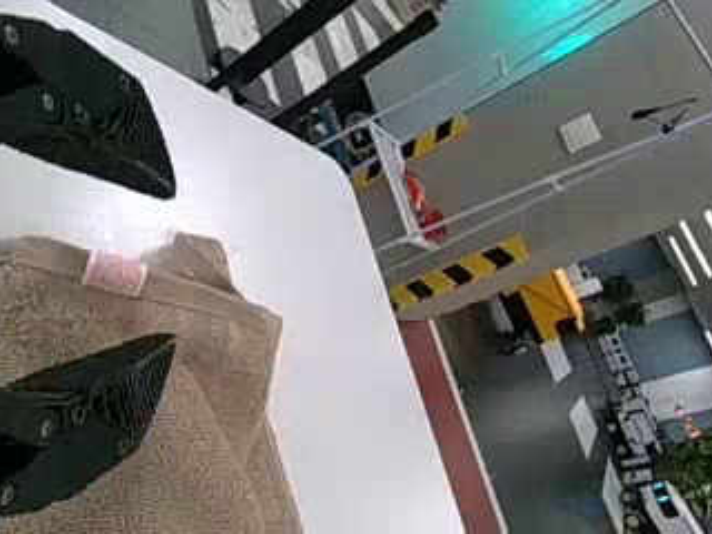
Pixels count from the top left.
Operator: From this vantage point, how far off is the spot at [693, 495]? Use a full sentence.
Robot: The spot at [693, 495] has a depth from the camera of 705.3 cm.
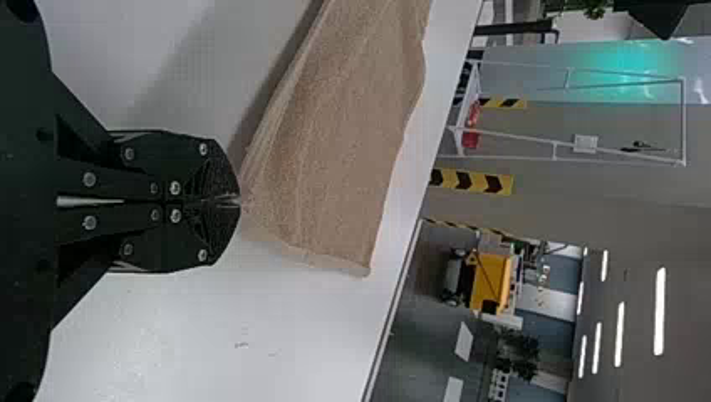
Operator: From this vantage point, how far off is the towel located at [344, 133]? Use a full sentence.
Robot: The towel located at [344, 133] has a depth from the camera of 39.7 cm.
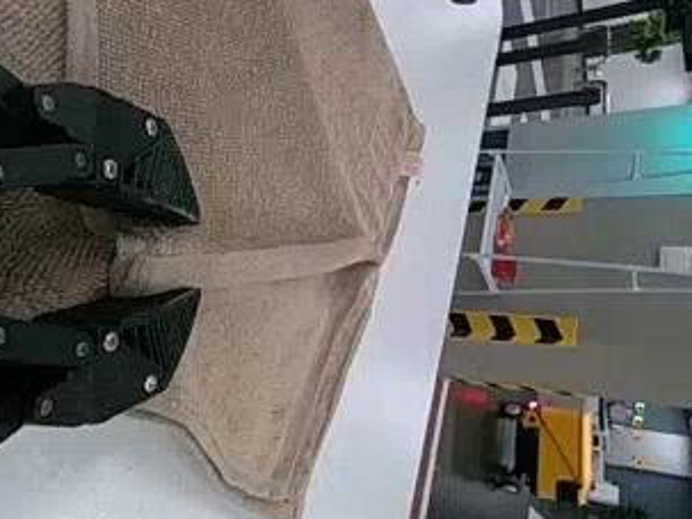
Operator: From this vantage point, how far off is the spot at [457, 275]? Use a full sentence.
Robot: The spot at [457, 275] has a depth from the camera of 228.4 cm.
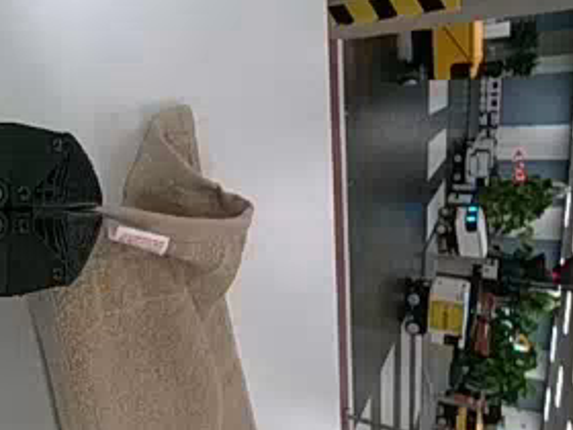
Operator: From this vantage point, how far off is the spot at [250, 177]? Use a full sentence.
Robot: The spot at [250, 177] has a depth from the camera of 41.0 cm.
